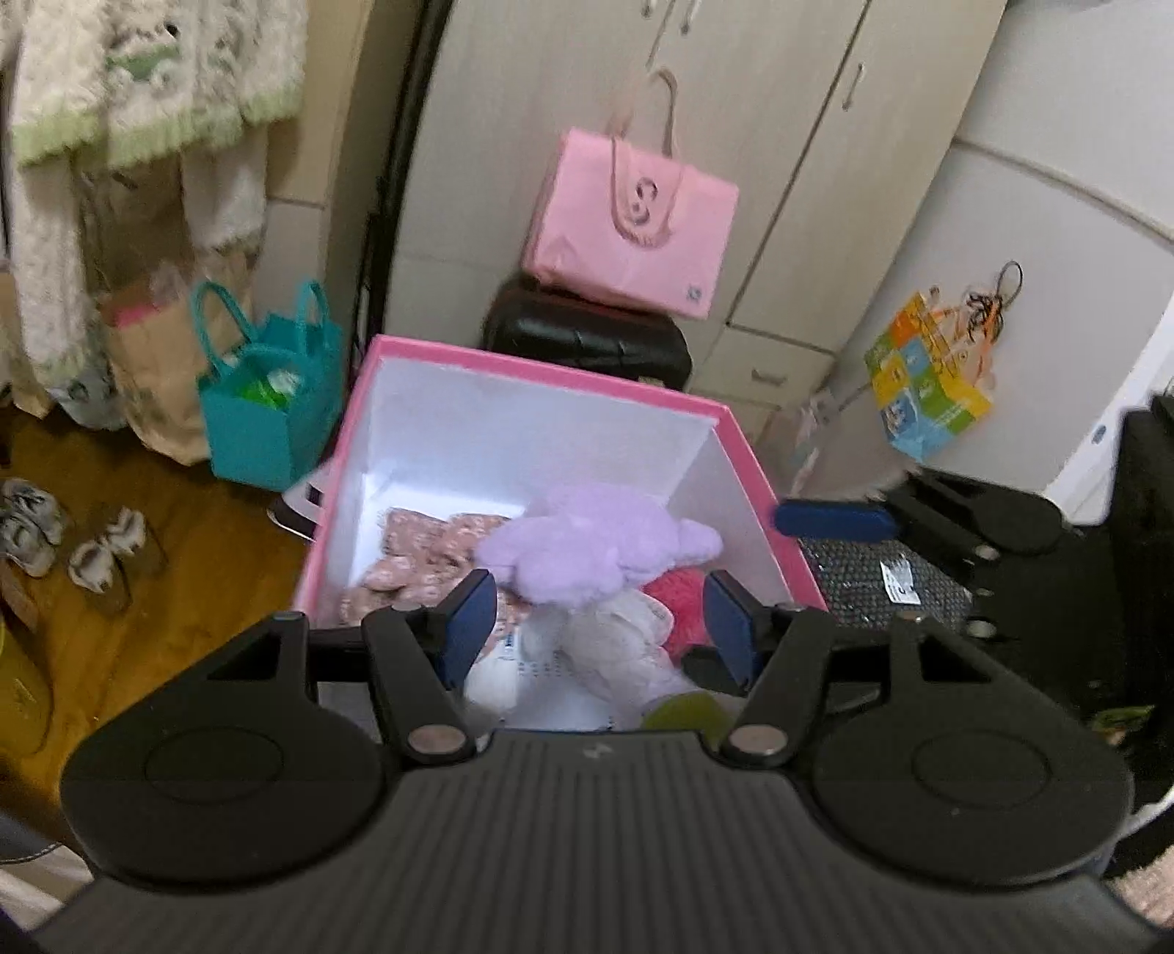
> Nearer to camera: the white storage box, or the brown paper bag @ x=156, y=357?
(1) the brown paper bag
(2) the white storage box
2
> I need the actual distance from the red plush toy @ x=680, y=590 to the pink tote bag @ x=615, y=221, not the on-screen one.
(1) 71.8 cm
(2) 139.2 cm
1
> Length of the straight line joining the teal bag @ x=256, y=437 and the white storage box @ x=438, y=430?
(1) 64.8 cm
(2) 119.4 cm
1
